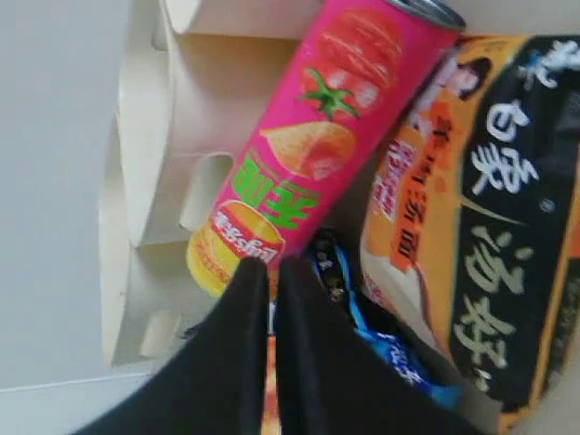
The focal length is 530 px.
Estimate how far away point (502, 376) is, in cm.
20.8
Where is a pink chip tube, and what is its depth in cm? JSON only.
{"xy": [330, 121], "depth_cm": 27.4}
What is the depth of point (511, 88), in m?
0.21
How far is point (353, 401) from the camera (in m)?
0.07
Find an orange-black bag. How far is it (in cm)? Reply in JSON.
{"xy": [503, 239], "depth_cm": 20.9}
